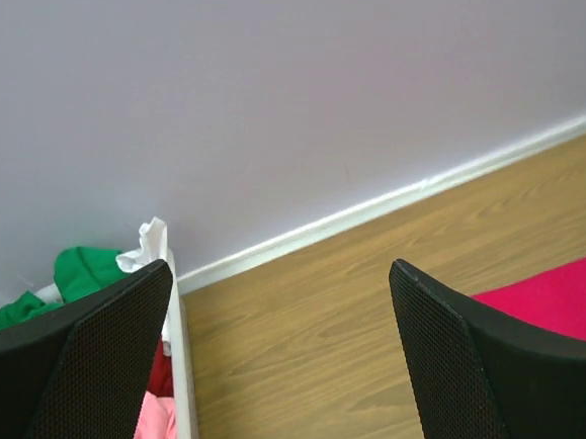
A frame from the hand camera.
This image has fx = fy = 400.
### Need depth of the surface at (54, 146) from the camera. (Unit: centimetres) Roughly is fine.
About 42 cm from the camera.

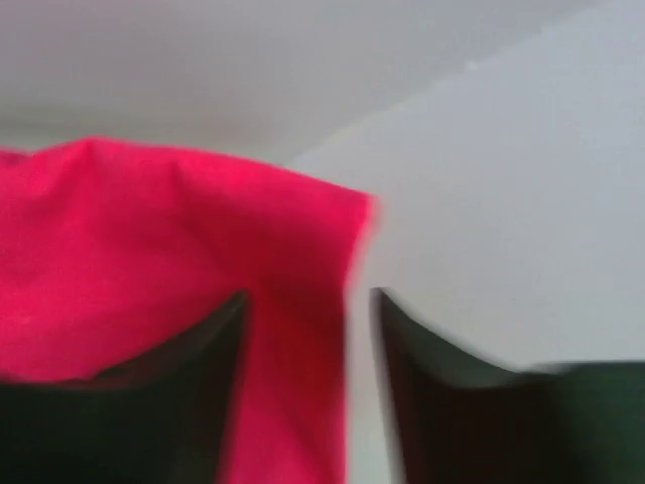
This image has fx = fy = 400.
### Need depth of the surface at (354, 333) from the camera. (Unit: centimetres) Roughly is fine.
About 35 cm from the camera.

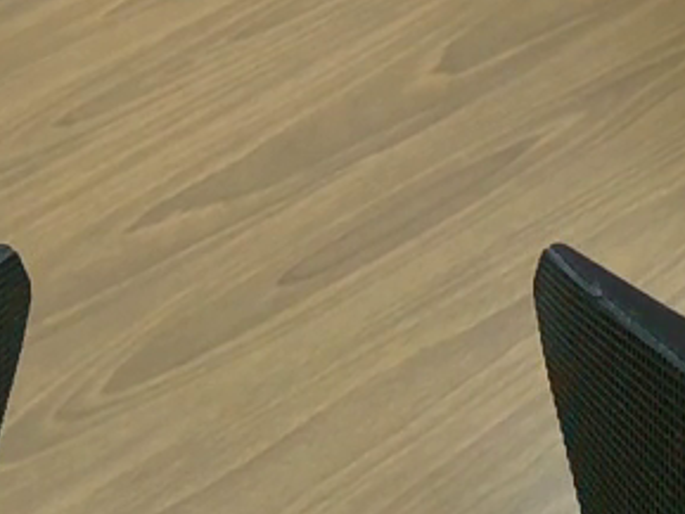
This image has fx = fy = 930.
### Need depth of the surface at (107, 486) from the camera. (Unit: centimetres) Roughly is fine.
About 41 cm from the camera.

